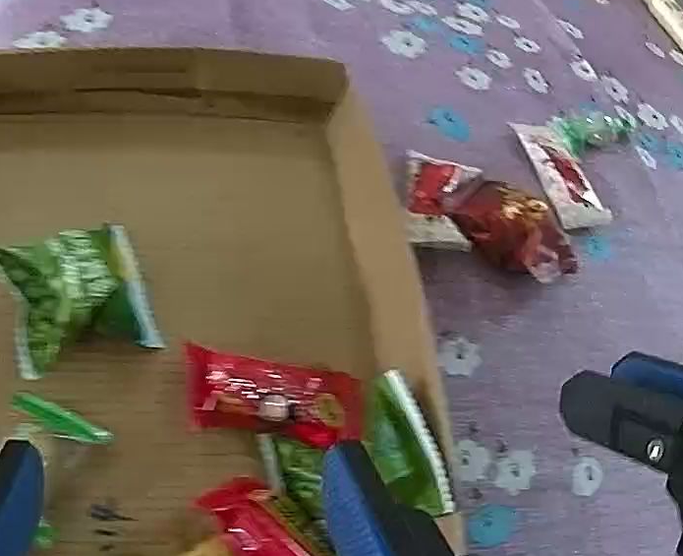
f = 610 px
> How far away from the viewer does the cardboard box at 145,89 sit?
Options: 420 millimetres | 163 millimetres | 262 millimetres | 675 millimetres
262 millimetres
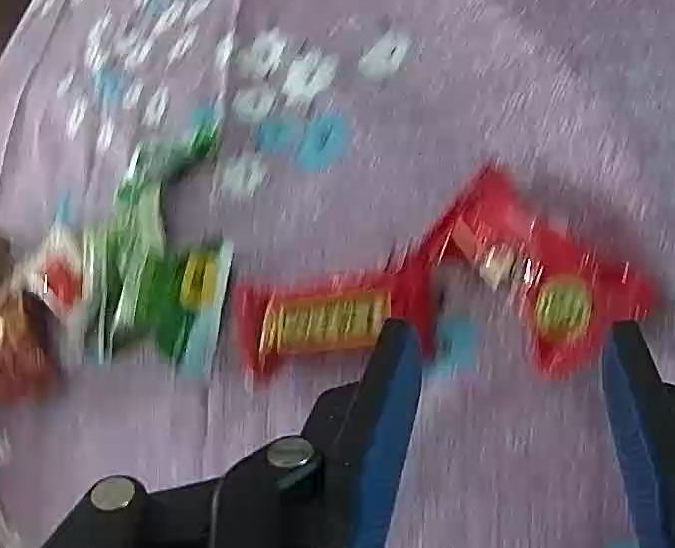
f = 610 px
> How far away from the viewer does the point at 287,6 sit?
Options: 81 millimetres | 267 millimetres | 147 millimetres
267 millimetres
